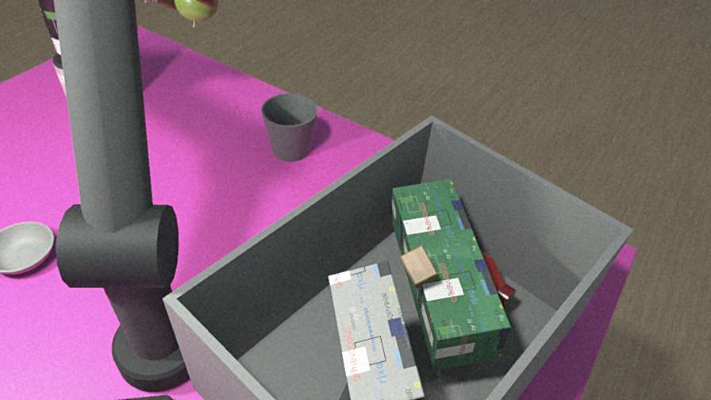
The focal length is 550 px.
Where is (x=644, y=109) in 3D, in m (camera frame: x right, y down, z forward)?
(1.376, -0.428, 2.619)

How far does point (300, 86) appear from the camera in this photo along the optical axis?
260.3cm

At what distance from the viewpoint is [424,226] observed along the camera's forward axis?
0.604m

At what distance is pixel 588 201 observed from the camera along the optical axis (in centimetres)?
215.8

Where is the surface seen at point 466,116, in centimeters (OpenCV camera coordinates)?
(50.5, -38.2, 250.9)

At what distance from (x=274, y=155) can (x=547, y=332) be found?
20.60 inches

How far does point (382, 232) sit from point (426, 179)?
0.092 m

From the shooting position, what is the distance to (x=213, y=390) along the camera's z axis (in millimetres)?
523

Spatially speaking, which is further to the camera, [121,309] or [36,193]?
[36,193]

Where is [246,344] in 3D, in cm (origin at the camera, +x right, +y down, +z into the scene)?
(-12.2, 16.0, 61.3)

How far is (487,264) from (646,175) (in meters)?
1.948

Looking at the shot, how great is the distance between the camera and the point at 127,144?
441 mm

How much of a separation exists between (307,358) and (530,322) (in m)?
0.274

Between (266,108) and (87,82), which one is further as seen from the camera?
(266,108)

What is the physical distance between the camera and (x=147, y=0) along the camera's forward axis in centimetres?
75.8

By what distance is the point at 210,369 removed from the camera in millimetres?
483

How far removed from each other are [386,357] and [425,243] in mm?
163

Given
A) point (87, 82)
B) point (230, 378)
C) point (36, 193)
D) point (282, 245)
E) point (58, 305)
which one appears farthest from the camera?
point (36, 193)

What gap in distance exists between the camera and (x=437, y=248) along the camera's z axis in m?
0.583

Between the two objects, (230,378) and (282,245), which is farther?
(282,245)

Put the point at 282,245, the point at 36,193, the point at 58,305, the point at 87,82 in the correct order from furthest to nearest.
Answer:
the point at 36,193 → the point at 58,305 → the point at 282,245 → the point at 87,82

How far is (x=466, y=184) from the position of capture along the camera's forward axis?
2.244 ft

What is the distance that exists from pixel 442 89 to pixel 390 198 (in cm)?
206.3
